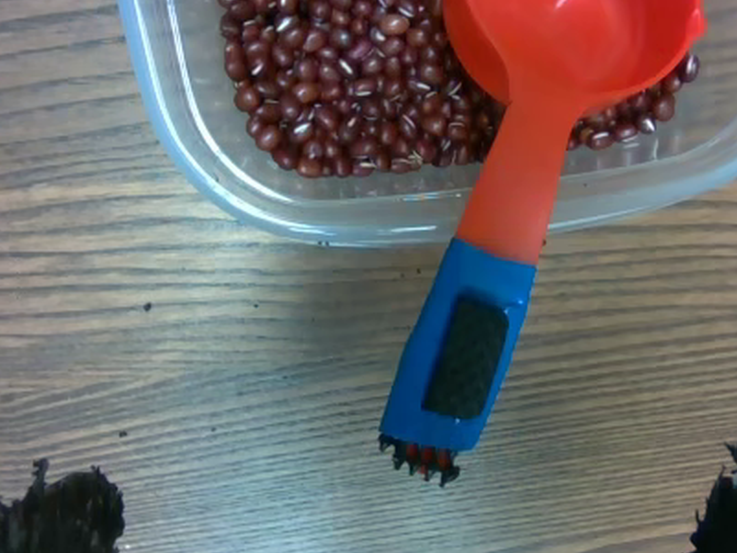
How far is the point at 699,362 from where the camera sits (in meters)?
0.226

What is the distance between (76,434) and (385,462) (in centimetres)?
11.7

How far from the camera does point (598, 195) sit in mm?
141

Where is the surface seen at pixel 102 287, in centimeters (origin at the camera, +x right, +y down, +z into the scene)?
(-9.4, 0.4, 21.8)

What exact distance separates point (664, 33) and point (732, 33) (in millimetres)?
84

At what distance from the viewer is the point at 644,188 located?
0.139 metres

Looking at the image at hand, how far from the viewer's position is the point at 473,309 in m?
0.130

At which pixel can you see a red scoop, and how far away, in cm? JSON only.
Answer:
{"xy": [570, 33], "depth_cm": 13.9}

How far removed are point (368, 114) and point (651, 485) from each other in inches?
7.46

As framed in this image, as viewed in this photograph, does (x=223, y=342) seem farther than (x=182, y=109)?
Yes

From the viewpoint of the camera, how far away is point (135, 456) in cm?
23.3

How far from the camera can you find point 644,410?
0.230 m

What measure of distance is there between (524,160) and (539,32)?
32mm

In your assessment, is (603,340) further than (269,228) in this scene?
Yes

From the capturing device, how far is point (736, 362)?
0.226 meters

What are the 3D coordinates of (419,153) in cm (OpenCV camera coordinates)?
(1.6, -3.7, 17.9)

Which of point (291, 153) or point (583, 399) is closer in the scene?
point (291, 153)

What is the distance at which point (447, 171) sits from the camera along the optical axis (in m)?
0.209
